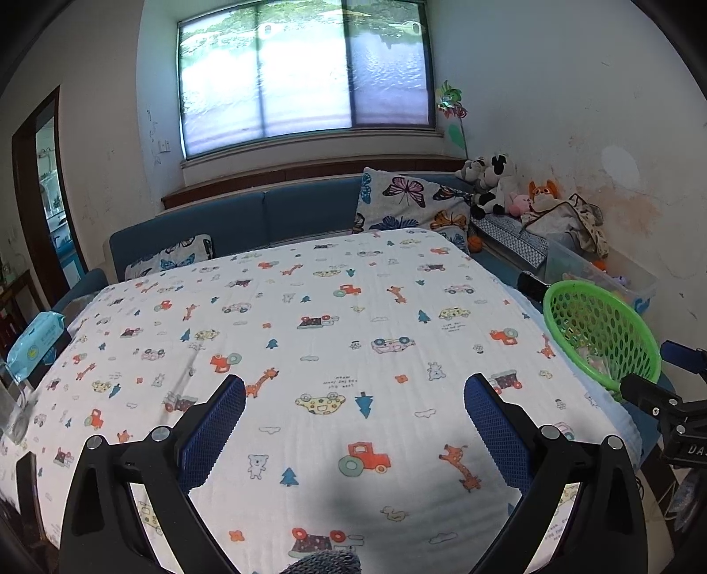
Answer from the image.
Input: Let me check the distance from the spot at pixel (265, 173) to the spot at pixel (229, 137).
A. 0.37 m
B. 0.10 m
C. 0.69 m
D. 0.20 m
Output: C.
Input: Let me check the distance from the spot at pixel (476, 311) to the spot at pixel (219, 221).
A. 1.29 m
B. 1.86 m
Output: A.
Input: Let me check the distance from the spot at pixel (320, 175) to the spot at pixel (394, 441).
A. 0.39 m
B. 1.55 m
C. 0.77 m
D. 0.19 m
Output: B.
Input: Depth-wise, which is further back, the spot at pixel (394, 441) or the spot at pixel (320, 175)?
A. the spot at pixel (394, 441)
B. the spot at pixel (320, 175)
Output: B.
Input: What's the depth of the spot at pixel (265, 173) in this frame?
A. 1.43 m
B. 0.73 m
Output: A.
